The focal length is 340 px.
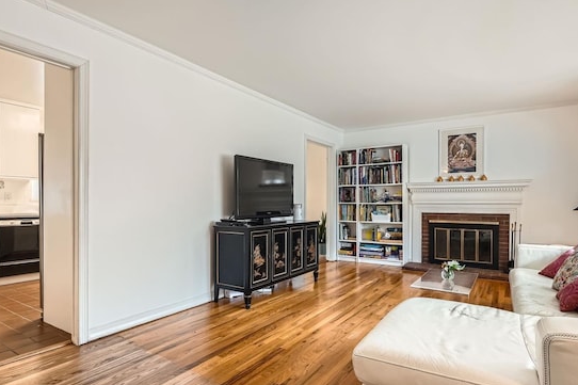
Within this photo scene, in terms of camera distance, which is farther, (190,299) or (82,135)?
(190,299)

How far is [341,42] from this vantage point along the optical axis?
2856 mm

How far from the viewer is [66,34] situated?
2.49m

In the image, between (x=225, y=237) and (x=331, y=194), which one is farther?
(x=331, y=194)

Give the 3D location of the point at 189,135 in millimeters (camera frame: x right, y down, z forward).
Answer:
(-969, -546, 3372)

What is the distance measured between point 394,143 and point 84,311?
499cm

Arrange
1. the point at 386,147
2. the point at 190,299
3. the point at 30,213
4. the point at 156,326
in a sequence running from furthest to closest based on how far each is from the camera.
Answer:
the point at 386,147
the point at 30,213
the point at 190,299
the point at 156,326

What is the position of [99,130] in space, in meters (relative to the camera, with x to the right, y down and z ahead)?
(-1.44, -0.47, 2.65)

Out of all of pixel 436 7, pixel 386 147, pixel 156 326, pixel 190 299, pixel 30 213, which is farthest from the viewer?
pixel 386 147

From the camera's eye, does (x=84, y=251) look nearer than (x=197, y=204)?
Yes

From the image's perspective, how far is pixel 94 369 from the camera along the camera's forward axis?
210 centimetres

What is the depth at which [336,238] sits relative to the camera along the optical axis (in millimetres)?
6058

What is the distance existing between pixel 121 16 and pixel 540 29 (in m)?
3.14

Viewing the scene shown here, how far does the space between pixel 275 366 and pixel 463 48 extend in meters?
2.95

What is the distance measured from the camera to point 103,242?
8.66 ft

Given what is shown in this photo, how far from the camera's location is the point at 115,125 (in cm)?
276

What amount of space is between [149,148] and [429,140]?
4.33 m

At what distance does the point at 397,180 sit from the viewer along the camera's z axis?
18.5 ft

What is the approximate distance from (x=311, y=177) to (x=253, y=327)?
4298 millimetres

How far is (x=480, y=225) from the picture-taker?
16.5 ft

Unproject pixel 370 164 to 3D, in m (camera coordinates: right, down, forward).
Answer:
(1.39, -0.46, 5.78)

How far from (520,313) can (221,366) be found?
6.31 ft

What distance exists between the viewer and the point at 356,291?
3924mm
